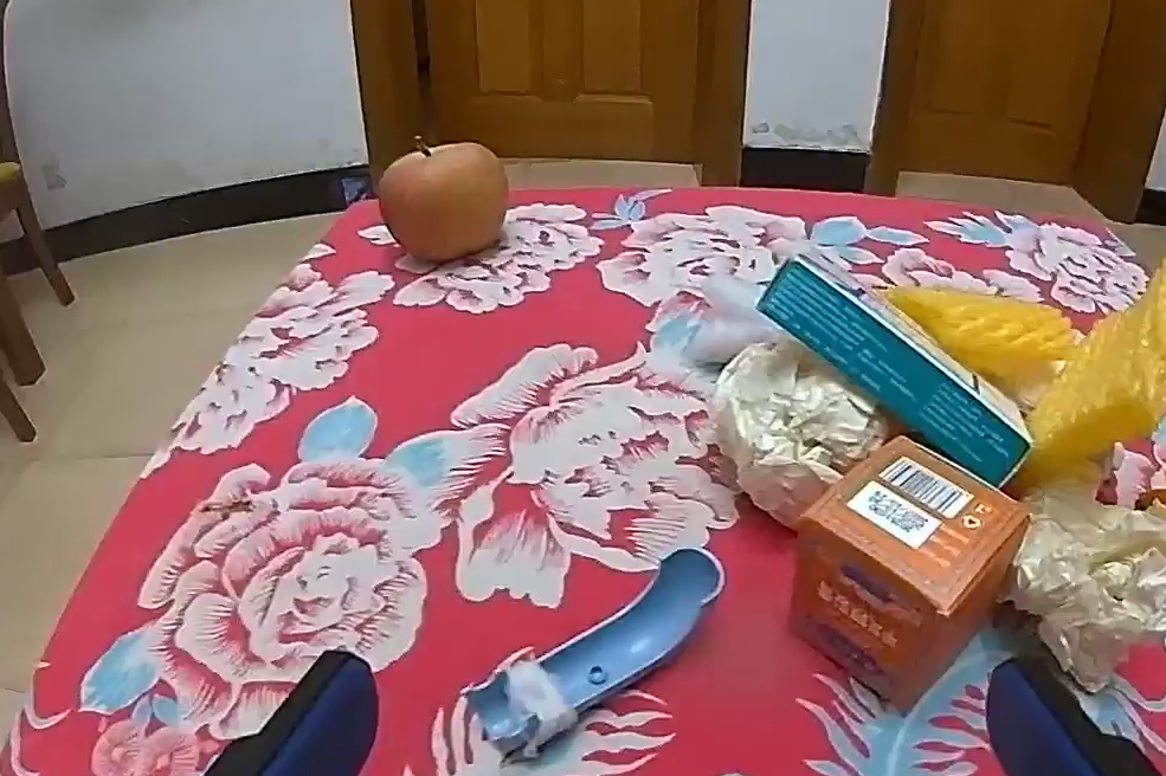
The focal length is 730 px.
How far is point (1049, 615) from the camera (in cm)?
17.5
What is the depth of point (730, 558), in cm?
22.5
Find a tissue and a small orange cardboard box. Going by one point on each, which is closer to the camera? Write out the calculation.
Tissue: pixel (791, 427), depth ≈ 21.1 cm
Small orange cardboard box: pixel (903, 561), depth ≈ 16.2 cm
Compare the depths: 16.2 < 21.1
Closer: small orange cardboard box
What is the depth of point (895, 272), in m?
0.377
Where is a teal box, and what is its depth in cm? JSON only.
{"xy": [876, 347], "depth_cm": 19.8}
